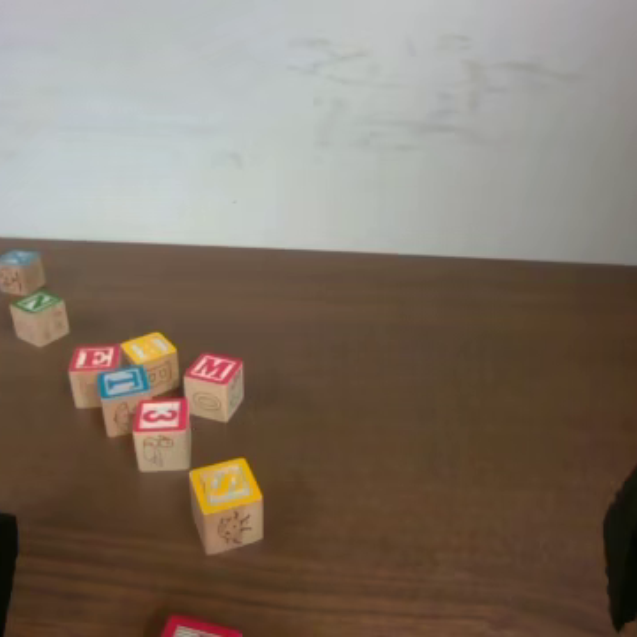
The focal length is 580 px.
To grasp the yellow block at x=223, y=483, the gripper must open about 0.030 m.
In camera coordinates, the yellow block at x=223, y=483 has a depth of 0.289 m.
